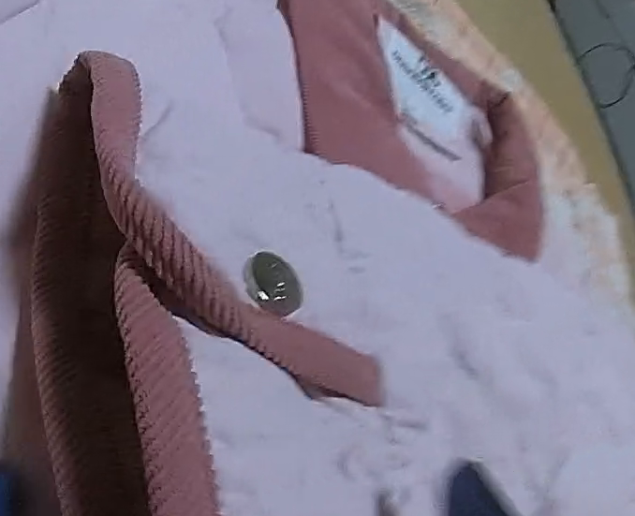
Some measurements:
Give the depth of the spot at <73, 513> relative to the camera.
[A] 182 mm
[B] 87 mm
[B]
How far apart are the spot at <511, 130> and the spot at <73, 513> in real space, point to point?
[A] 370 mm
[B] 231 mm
[A]
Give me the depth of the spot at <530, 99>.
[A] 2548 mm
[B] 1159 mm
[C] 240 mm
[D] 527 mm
[D]
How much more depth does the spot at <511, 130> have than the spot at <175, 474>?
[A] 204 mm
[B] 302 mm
[B]
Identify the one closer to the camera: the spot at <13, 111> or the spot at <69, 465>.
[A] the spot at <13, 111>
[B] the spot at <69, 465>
[B]
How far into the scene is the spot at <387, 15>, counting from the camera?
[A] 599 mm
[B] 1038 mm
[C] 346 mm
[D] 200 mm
[C]
